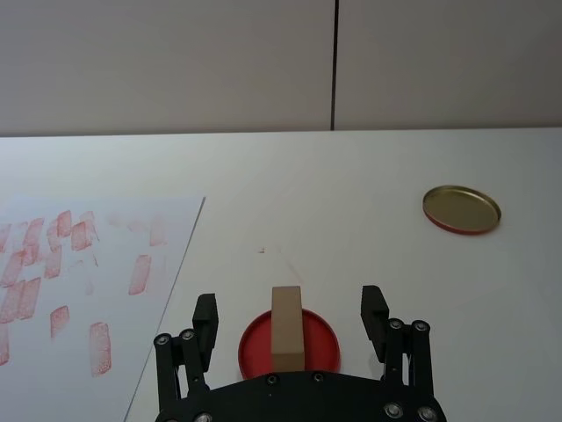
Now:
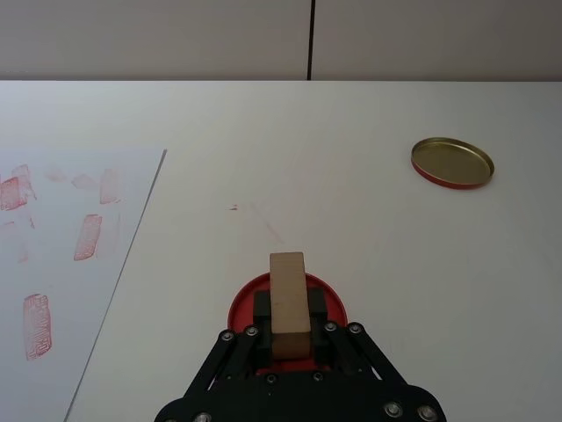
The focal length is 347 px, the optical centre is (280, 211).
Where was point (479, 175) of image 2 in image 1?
[487, 221]
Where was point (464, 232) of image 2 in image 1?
[469, 276]
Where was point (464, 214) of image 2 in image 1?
[470, 259]
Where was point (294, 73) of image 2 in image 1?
[318, 123]
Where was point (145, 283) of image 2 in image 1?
[186, 316]
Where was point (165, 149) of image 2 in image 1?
[204, 197]
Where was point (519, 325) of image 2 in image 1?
[516, 366]
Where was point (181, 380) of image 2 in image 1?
hidden
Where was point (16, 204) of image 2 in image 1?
[83, 245]
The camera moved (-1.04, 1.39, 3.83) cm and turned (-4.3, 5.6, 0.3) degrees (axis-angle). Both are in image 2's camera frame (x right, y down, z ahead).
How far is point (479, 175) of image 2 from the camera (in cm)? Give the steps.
Match in image 1: (487, 221)
Lens distortion: small
With the camera's turn undone = (487, 221) rotated by (4.3, -5.6, -0.3) degrees = (444, 194)
Shift in x = 444 - 479 = -35 px
Pixels from centre = 444 - 280 = 164 px
Depth = (focal length * move right - pixels from centre * move ahead) / shift = (347 * (-1.04) - 164 * 3.83) / (-35) = (-360.88 - 628.12) / (-35) = -989 / (-35) = 28.3 cm
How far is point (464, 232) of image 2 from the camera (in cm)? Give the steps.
Match in image 1: (469, 276)
Lens distortion: small
With the camera's turn undone = (469, 276) rotated by (4.3, -5.6, -0.3) degrees = (426, 246)
Shift in x = 426 - 464 = -38 px
Pixels from centre = 426 - 280 = 146 px
Depth = (focal length * move right - pixels from centre * move ahead) / shift = (347 * (-1.04) - 146 * 3.83) / (-38) = (-360.88 - 559.18) / (-38) = -920.06 / (-38) = 24.2 cm
